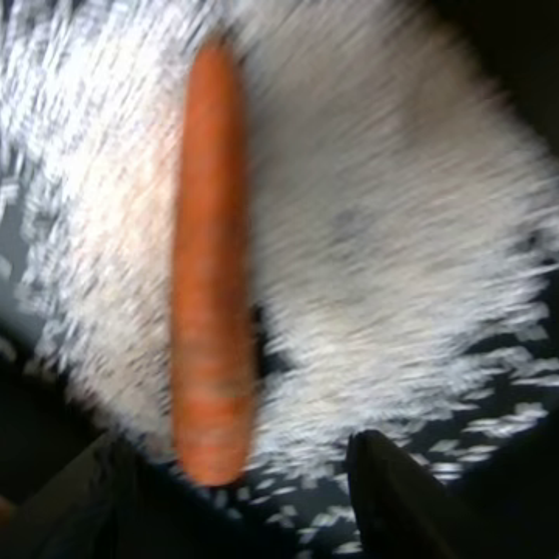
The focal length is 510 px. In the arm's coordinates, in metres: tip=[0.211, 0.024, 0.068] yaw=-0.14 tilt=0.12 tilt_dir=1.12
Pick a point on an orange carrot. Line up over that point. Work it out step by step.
Orange carrot: pixel (213, 374)
Where the gripper would land: (225, 334)
Gap right in the picture ≈ -0.004 m
Gap up in the picture ≈ -0.012 m
Picture right, in the arm's axes = (cos(yaw), sin(yaw)) = (cos(-0.14), sin(-0.14)) = (0.990, -0.140)
Picture up, in the arm's axes = (-sin(yaw), cos(yaw)) = (0.140, 0.990)
Move = gap right * picture right + gap up * picture up = -0.004 * (0.990, -0.140) + (-0.012) * (0.140, 0.990) = (-0.006, -0.011) m
Goal = tip + move = (0.211, 0.024) + (-0.006, -0.011) = (0.205, 0.013) m
Length of the move = sqrt((-0.006)^2 + (-0.011)^2) = 0.013 m
Lined up already (within 0.02 m)? 0.013 < 0.02, so yes
